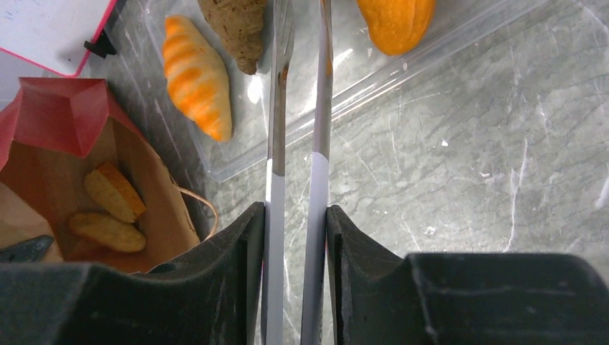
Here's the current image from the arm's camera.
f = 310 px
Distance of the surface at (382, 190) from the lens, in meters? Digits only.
0.275
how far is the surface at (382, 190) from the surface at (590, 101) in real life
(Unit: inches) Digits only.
5.9
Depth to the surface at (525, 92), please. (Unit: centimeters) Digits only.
20.0
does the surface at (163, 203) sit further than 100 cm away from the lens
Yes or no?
no
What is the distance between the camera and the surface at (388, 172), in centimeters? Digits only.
26.9
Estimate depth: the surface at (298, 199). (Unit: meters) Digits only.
0.336
